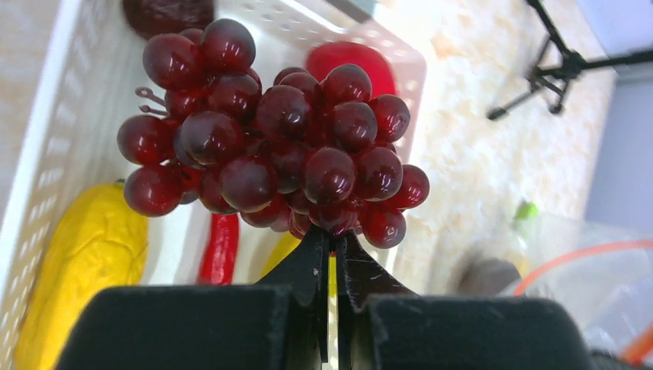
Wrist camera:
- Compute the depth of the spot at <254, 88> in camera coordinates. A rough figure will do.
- The spot at <254, 88> appears at a camera distance of 12 cm.
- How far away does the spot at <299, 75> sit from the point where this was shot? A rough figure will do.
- Relative to the camera, the spot at <299, 75> sits at a depth of 13 cm.
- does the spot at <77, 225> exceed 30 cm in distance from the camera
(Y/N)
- N.
